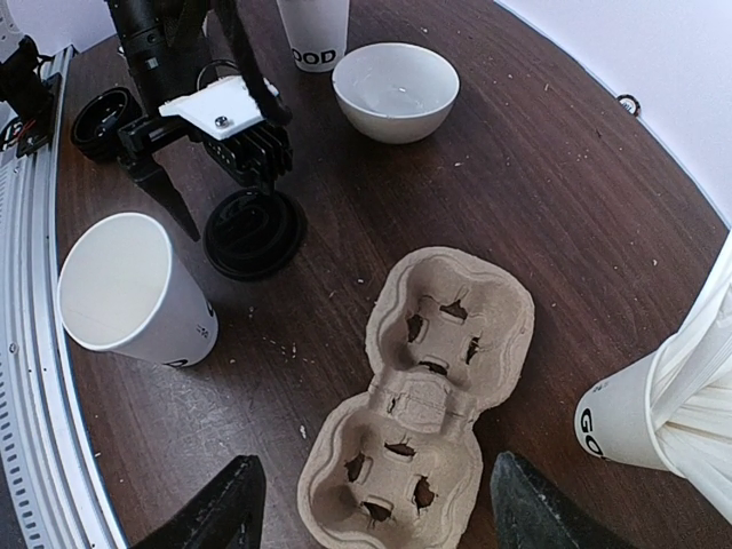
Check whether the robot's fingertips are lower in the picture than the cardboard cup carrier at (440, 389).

yes

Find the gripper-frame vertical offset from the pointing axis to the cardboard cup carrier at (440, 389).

7.3 cm down

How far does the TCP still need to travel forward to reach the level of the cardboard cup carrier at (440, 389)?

12.0 cm

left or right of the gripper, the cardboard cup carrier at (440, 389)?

right

